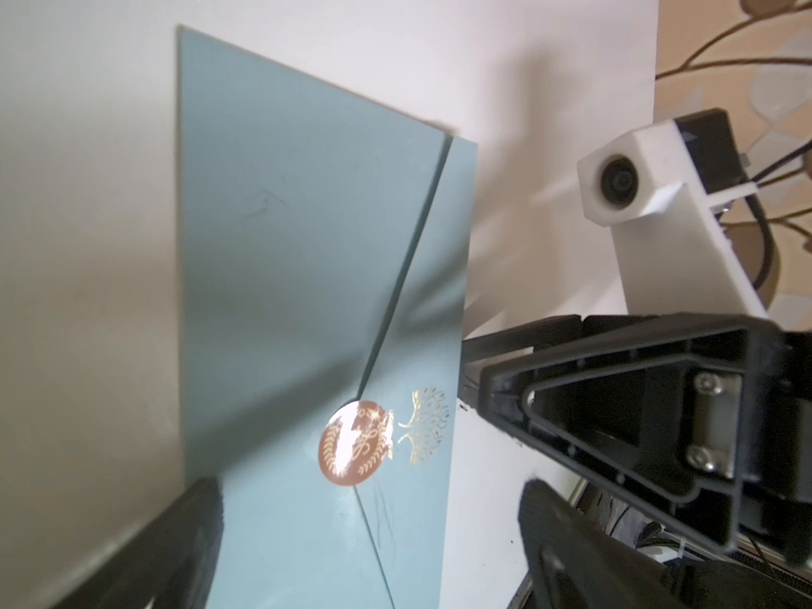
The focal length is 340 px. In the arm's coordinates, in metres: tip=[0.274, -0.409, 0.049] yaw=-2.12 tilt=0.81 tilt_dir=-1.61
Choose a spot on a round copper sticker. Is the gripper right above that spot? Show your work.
Round copper sticker: at (356, 443)
Spot straight below the gripper: (318, 458)
Offset right in the image: about 0.017 m
Offset up in the image: about 0.000 m
Image right, in the arm's axes = (cos(yaw), sin(yaw)) = (cos(-2.12), sin(-2.12)) = (-0.522, -0.853)
Image up, in the arm's axes = (-sin(yaw), cos(yaw)) = (0.853, -0.522)
Move = offset right * image right + offset up * image up = 0.017 * (-0.522, -0.853) + 0.000 * (0.853, -0.522) = (-0.009, -0.015) m
Goal = tip + move = (0.274, -0.409) + (-0.009, -0.015) = (0.265, -0.424) m
Distance to move = sqrt((-0.009)^2 + (-0.015)^2) = 0.017 m
Lined up (within 0.02 m)? 0.017 < 0.02, so yes
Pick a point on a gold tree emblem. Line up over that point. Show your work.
Gold tree emblem: at (426, 425)
Spot straight below the gripper: (318, 458)
Offset right in the image: about 0.056 m
Offset up in the image: about -0.006 m (measured in the arm's xy plane; from this camera angle, the point appears above the landing spot)
Image right, in the arm's axes = (cos(yaw), sin(yaw)) = (cos(-2.12), sin(-2.12)) = (-0.522, -0.853)
Image up, in the arm's axes = (-sin(yaw), cos(yaw)) = (0.853, -0.522)
Move = offset right * image right + offset up * image up = 0.056 * (-0.522, -0.853) + (-0.006) * (0.853, -0.522) = (-0.034, -0.045) m
Goal = tip + move = (0.274, -0.409) + (-0.034, -0.045) = (0.240, -0.454) m
Distance to move = sqrt((-0.034)^2 + (-0.045)^2) = 0.056 m
Lined up before moving (within 0.02 m)? 0.056 >= 0.02, so no
